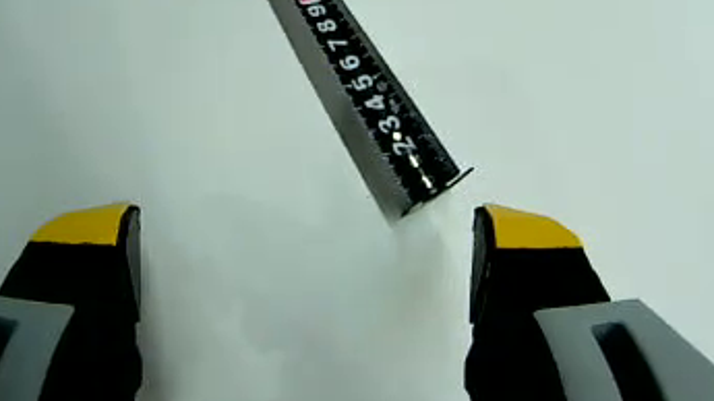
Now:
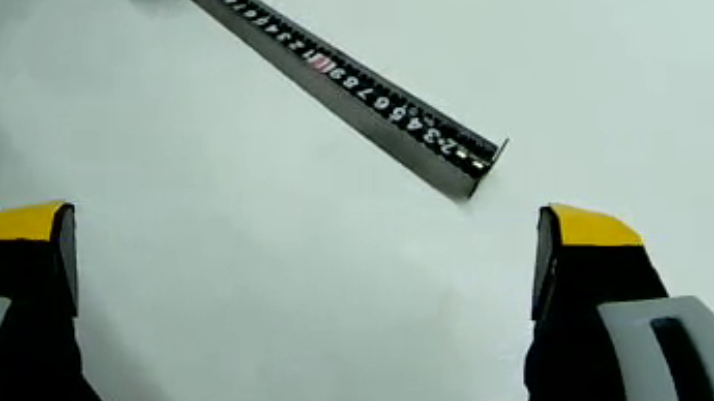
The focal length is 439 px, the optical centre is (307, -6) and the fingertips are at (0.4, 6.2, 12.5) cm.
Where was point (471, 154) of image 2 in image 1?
[424, 166]
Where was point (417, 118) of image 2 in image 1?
[381, 97]
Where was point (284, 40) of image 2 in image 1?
out of view
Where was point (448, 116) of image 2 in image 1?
[417, 108]
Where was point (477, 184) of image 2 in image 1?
[414, 206]
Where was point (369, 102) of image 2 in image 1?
[335, 57]
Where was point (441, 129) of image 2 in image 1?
[404, 121]
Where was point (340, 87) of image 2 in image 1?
[311, 29]
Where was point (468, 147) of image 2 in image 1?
[425, 157]
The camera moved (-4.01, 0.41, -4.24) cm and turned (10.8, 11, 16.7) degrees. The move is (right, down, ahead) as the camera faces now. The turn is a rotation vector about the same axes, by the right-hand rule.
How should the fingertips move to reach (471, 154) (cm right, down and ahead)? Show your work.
Match in image 1: (424, 166)
Lens distortion: too large to triangulate
Depth by eye: about 18.0 cm
Right of the camera: about 7.5 cm
Down from the camera: about 7.3 cm
Offset = (right, down, depth) - fingertips = (7.5, 7.3, 18.0) - (0.4, 6.2, 12.5) = (7.1, 1.1, 5.5) cm
Would closing now pinch that exact spot? no
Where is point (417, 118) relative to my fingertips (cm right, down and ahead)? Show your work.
Match in image 1: (381, 97)
Lens distortion: small
Without the rotation = (381, 97) rotated by (-10.8, -11, -16.7) degrees = (339, 170)
Disparity in x = 339 - 417 = -78 px
Pixels from centre = 339 - 307 = 32 px
Depth = (focal length * move right - pixels from centre * move ahead) / disparity = (439 * (-4.01) - 32 * (-4.24)) / (-78) = (-1760.39 - (-135.68)) / (-78) = -1624.71 / (-78) = 20.8 cm
Right of the camera: about 5.5 cm
Down from the camera: about 6.2 cm
Offset = (right, down, depth) - fingertips = (5.5, 6.2, 20.8) - (0.4, 6.2, 12.5) = (5.1, 0.0, 8.3) cm
Would closing now pinch that exact spot? no
